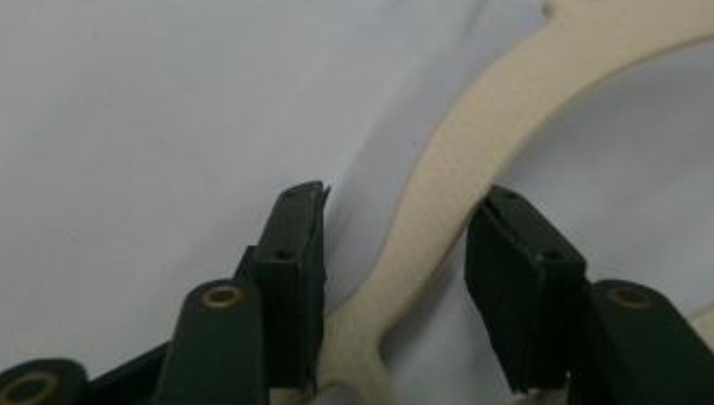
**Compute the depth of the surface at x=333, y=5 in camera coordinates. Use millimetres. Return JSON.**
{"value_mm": 142}

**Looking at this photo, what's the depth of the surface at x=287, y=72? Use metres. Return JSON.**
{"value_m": 0.133}

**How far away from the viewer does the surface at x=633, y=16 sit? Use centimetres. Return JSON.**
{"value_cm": 8.1}

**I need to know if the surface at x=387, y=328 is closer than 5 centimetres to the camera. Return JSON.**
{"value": false}

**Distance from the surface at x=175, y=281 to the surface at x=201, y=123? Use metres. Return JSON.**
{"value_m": 0.043}

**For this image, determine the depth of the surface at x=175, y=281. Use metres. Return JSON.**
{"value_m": 0.112}

